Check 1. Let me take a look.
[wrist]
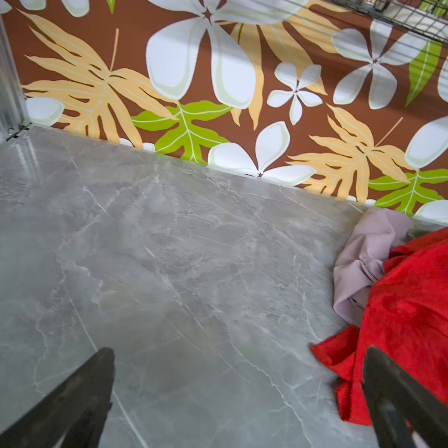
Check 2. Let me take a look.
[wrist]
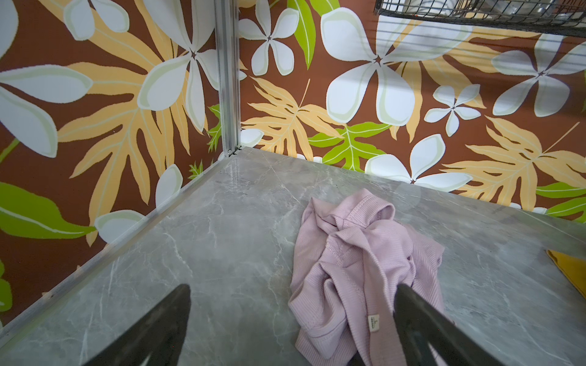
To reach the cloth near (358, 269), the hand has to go right.
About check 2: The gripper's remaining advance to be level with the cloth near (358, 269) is 9.0 centimetres.
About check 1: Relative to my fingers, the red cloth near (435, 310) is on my right.
